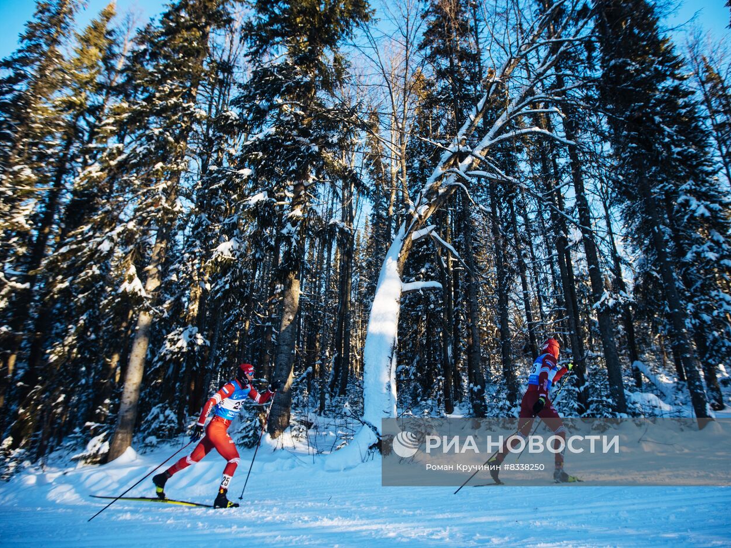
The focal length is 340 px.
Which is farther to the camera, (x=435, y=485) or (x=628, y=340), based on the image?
(x=628, y=340)

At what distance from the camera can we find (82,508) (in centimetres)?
526

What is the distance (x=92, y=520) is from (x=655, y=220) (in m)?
14.0

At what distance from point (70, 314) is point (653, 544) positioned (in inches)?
597

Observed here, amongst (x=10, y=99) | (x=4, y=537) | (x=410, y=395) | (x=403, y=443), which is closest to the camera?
(x=4, y=537)

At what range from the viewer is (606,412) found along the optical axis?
10.7 meters

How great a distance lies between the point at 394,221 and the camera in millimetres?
13372

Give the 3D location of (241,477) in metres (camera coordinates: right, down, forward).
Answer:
(-2.27, 3.77, 6.37)

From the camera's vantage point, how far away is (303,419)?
11.4 metres

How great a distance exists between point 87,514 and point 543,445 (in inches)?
296

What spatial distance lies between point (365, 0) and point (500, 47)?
5098 millimetres

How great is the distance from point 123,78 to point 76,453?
1281cm

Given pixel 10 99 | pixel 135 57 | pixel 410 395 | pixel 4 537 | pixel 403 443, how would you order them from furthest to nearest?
pixel 410 395 > pixel 135 57 > pixel 10 99 > pixel 403 443 > pixel 4 537

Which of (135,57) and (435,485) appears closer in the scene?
(435,485)

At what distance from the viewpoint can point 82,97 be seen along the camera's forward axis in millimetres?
11496

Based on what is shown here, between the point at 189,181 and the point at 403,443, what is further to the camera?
the point at 189,181

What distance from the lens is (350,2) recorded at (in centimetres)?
1014

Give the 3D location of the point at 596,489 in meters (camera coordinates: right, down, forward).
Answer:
(2.96, 2.74, 4.16)

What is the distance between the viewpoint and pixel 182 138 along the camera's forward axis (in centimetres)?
1066

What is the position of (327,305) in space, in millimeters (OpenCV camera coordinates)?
(-2341, 2023, 21410)

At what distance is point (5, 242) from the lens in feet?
34.8

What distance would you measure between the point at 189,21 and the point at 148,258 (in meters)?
7.88

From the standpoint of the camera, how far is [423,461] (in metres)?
6.59
